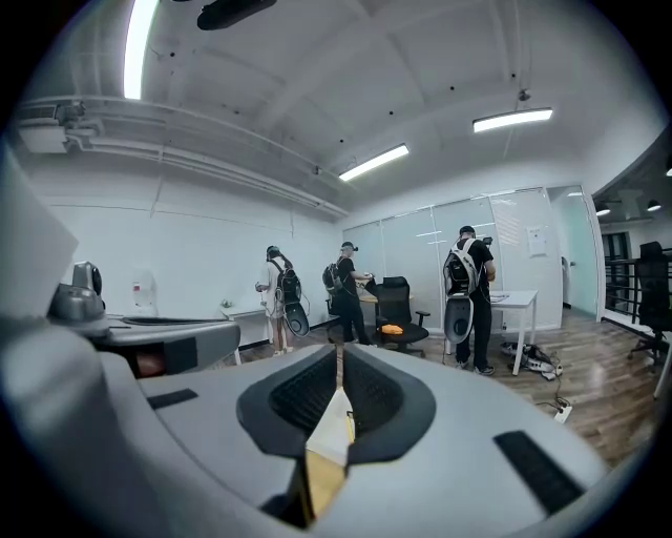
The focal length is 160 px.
[request] Please verify whether the lens is less than 20 feet from the spot at pixel [338, 142].
[reply] Yes.
[request] Looking at this photo, what's the depth of the spot at pixel [257, 222] in feet?
[reply] 8.1 feet.
[request] farther from camera: the spot at pixel [394, 163] or the spot at pixel [372, 144]?
[reply] The spot at pixel [394, 163].
[request] Say how far the spot at pixel [363, 181] is from the spot at pixel [231, 192]. (in feet)
[reply] 9.1 feet.
